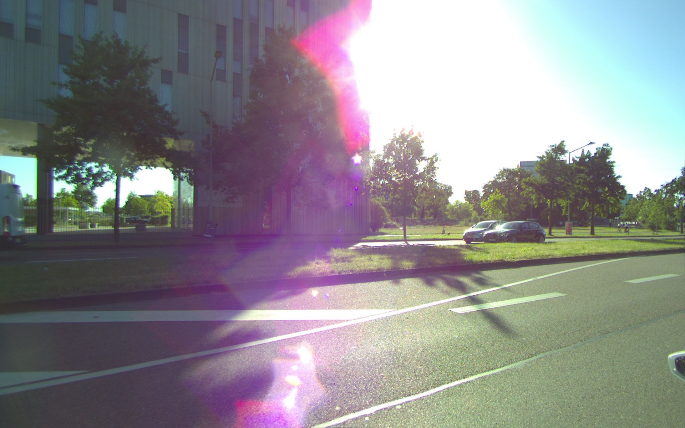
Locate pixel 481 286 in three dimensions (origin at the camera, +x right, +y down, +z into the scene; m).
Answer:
(2.80, 1.39, 7.20)

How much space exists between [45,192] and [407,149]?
76.5 ft

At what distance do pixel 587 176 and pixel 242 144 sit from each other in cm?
4358

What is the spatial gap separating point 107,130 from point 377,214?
96.7ft

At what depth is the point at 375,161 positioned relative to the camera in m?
26.9

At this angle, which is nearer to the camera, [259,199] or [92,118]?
[92,118]

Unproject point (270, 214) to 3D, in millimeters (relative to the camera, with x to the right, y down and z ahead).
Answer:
(-6365, -200, 29981)

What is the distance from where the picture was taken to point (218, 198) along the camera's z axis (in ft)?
91.2

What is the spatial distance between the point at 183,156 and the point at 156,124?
8.10ft

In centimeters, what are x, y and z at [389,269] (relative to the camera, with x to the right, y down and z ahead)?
(107, 122, 853)

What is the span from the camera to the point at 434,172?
2930cm

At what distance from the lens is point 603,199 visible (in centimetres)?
4391

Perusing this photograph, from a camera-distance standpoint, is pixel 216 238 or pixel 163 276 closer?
pixel 163 276

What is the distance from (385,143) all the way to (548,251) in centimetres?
1891

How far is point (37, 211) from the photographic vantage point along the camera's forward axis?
11.8 meters

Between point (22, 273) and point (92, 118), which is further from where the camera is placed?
point (92, 118)

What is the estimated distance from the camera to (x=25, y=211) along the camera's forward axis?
1161 cm

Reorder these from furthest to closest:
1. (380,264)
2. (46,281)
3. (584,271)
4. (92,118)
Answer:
(92,118) → (584,271) → (380,264) → (46,281)

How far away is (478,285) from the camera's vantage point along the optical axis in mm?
7338

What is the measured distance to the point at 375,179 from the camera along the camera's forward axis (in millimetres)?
25857

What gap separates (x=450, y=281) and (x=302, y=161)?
21455mm

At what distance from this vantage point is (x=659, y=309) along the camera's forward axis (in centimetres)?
583

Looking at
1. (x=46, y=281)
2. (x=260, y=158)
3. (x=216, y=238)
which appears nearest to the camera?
(x=46, y=281)
